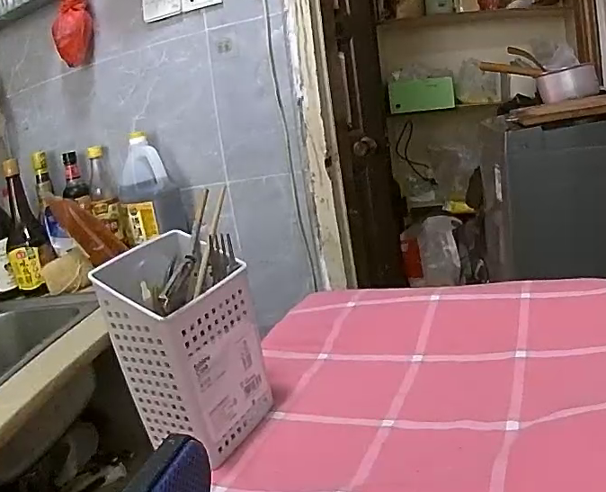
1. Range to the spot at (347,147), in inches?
44.8 inches.
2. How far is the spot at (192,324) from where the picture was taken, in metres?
0.408 metres.
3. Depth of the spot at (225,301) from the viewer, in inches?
17.6 inches.
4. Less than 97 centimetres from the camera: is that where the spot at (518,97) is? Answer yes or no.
No.
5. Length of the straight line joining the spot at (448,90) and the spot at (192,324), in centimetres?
180.4 centimetres.
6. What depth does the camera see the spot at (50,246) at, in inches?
40.6 inches.
